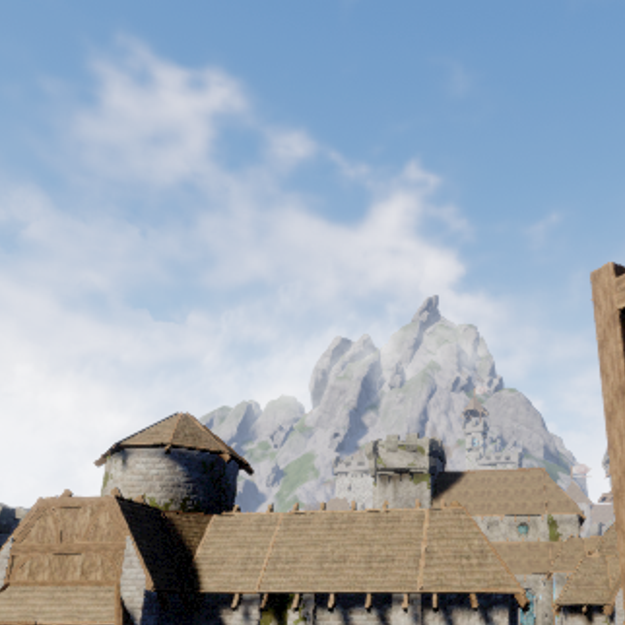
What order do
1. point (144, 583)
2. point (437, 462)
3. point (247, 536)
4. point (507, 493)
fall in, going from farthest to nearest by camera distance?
1. point (437, 462)
2. point (507, 493)
3. point (247, 536)
4. point (144, 583)

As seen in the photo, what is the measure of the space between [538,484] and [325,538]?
45187mm

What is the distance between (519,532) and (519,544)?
7.10 ft

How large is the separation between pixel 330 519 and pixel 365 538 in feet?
6.20

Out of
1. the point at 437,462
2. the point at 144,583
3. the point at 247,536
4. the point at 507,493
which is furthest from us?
the point at 437,462

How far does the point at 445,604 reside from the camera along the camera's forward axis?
1978cm

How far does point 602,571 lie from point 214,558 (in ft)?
89.6

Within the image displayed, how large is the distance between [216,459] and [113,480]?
14.0 feet

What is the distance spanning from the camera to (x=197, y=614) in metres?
22.5

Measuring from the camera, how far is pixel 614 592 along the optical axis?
110 feet

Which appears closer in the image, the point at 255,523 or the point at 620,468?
the point at 620,468

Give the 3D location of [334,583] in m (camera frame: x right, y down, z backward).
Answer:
(0.80, 9.75, -21.08)

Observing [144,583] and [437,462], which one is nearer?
[144,583]

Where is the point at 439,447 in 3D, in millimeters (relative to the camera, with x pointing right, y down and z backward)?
(13778, 14764, -64108)

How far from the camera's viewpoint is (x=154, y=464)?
26.4 m

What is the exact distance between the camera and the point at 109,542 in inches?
853

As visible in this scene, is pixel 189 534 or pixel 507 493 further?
pixel 507 493

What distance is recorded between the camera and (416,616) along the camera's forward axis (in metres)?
19.8

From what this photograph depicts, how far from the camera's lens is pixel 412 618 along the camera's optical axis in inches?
778

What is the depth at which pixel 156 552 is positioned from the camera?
22280mm

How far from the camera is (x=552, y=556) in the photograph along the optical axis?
175ft

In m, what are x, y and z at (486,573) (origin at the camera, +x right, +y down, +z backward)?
(5.98, 9.06, -19.69)

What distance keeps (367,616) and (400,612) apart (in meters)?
1.25
